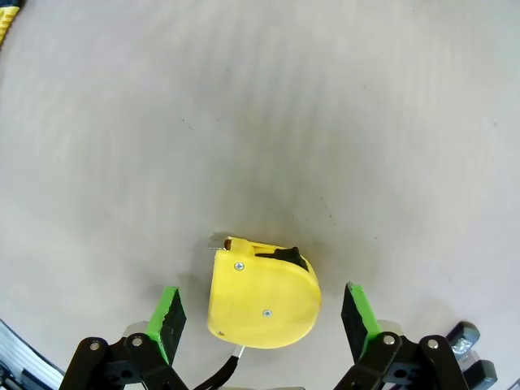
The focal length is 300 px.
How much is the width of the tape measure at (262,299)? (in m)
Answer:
0.052
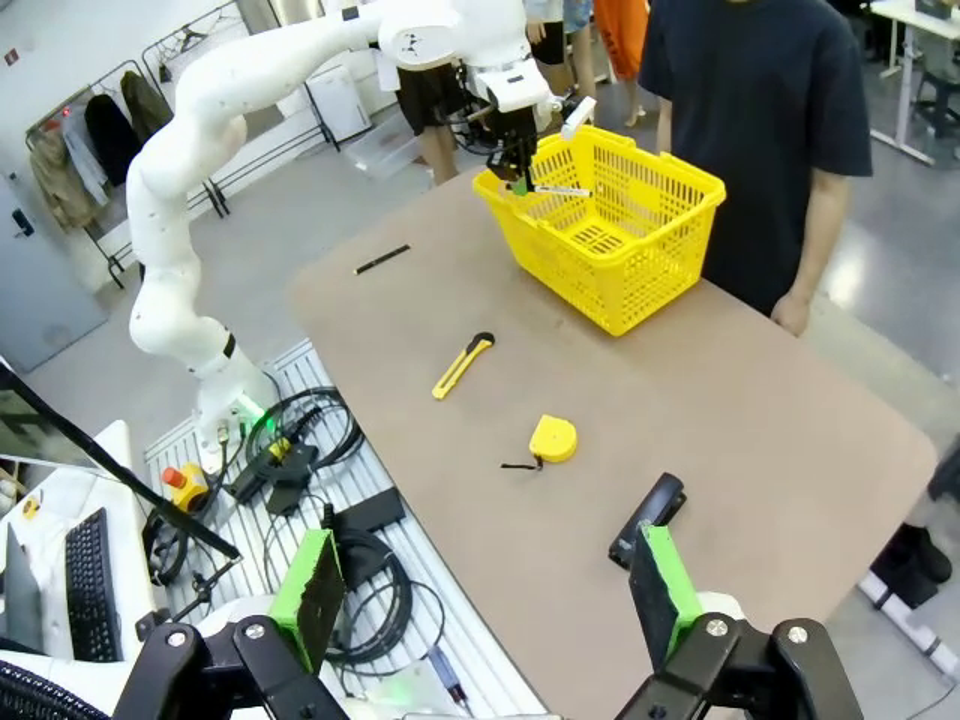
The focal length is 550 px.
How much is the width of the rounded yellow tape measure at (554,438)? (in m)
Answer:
0.063
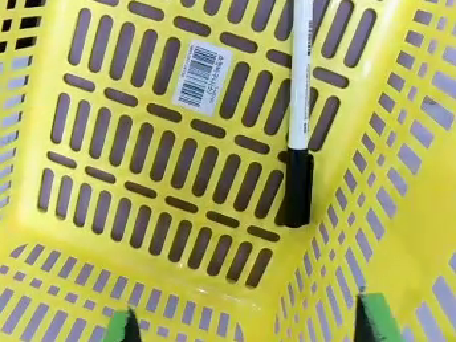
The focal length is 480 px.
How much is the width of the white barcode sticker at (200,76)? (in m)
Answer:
0.024
